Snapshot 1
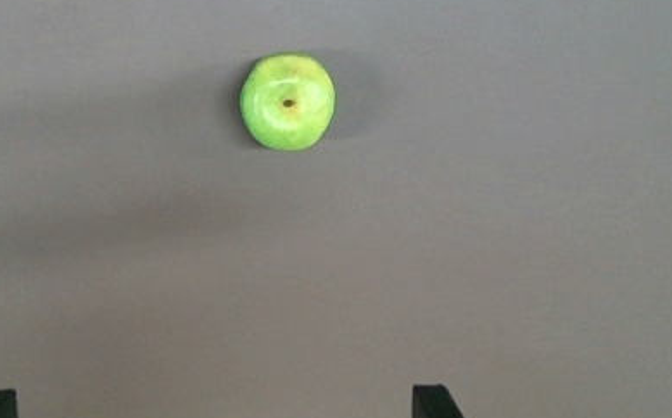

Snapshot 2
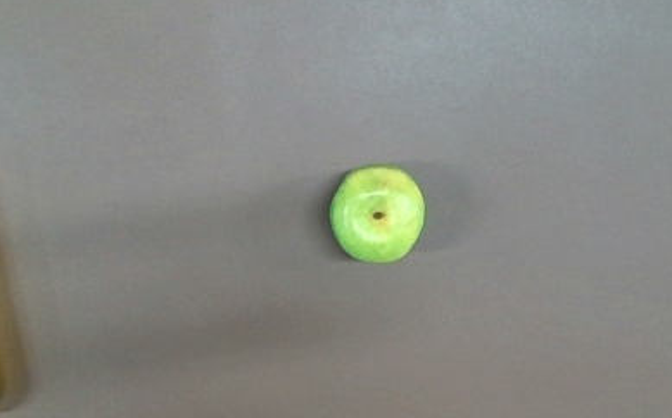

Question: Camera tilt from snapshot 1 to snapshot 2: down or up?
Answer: up

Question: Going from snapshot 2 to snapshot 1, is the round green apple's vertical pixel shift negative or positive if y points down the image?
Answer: negative

